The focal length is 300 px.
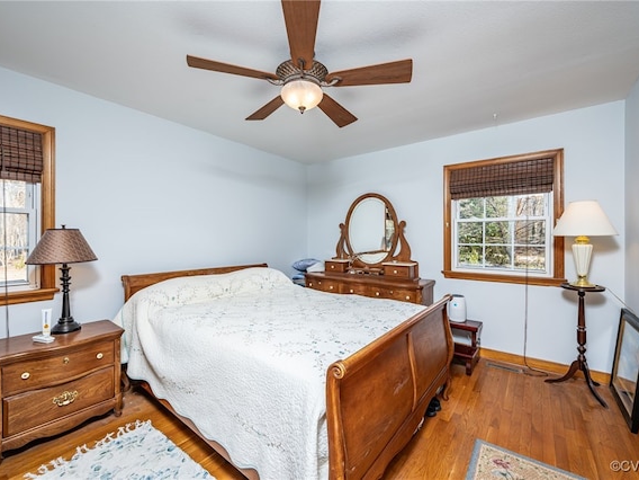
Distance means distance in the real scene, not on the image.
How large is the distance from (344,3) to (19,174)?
8.55ft

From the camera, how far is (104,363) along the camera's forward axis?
7.13 feet

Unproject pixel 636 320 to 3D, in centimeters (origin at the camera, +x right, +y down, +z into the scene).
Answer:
(240, 61, 223)

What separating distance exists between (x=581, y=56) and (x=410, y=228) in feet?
7.18

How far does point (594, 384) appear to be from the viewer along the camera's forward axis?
8.66ft

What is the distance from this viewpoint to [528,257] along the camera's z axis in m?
3.12

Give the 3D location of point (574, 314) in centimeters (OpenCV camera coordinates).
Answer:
(247, 72, 285)

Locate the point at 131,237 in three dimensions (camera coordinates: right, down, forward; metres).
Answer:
(-1.78, -0.03, 2.80)

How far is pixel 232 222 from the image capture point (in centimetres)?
367

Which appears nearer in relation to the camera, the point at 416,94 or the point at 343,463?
the point at 343,463

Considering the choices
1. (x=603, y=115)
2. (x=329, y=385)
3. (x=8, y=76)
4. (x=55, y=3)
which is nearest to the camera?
(x=329, y=385)

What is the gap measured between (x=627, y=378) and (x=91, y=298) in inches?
174

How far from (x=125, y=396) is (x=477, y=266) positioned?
12.3ft

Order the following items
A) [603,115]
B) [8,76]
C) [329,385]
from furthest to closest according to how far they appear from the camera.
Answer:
[603,115], [8,76], [329,385]

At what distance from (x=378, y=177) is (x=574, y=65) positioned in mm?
2245

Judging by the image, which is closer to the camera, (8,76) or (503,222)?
(8,76)

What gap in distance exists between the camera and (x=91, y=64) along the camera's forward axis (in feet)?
6.85

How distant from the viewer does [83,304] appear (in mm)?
2516

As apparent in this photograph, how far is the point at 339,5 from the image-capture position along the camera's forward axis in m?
1.52

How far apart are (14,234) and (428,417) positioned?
346 cm

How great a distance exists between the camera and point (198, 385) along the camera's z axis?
72.2 inches

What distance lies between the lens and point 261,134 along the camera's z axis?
3433 millimetres
